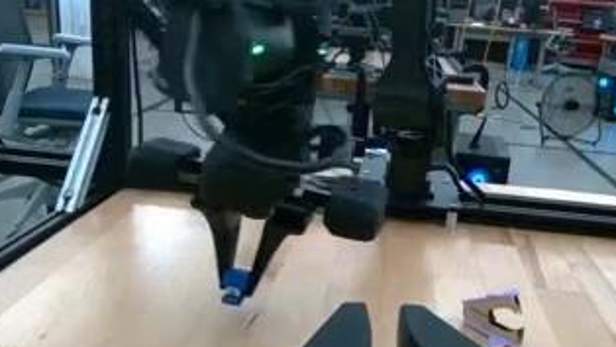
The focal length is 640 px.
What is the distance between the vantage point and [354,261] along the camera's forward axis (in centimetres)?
61.9

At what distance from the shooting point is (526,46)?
463.5 centimetres

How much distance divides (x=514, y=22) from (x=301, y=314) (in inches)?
172.82

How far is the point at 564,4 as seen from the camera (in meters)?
4.573

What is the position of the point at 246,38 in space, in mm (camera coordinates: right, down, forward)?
(-36, -79, 383)

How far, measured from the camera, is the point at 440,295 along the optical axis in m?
0.556

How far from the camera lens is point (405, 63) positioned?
2.266ft

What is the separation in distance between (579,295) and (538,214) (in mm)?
188

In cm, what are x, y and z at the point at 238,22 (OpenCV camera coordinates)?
(-4.0, -8.8, 38.4)

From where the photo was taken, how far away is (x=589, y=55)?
15.318 feet

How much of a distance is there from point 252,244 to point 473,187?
0.342 m

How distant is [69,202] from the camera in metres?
0.707

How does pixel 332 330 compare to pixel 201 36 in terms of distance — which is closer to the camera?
pixel 332 330

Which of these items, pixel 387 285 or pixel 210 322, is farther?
pixel 387 285

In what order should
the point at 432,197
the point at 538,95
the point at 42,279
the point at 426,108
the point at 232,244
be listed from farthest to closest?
1. the point at 538,95
2. the point at 432,197
3. the point at 426,108
4. the point at 42,279
5. the point at 232,244

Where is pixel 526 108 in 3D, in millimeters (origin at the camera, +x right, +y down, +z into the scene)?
(1502, -438, 4354)

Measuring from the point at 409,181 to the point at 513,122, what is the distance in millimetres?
3811

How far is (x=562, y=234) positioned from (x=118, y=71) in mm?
559

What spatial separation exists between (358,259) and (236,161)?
0.244 metres

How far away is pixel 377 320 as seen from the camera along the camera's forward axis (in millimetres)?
504

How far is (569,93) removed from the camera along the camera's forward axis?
457.2cm

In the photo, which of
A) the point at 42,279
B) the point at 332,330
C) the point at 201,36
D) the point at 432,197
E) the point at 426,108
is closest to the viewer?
the point at 332,330

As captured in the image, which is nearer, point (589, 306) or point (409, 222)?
point (589, 306)
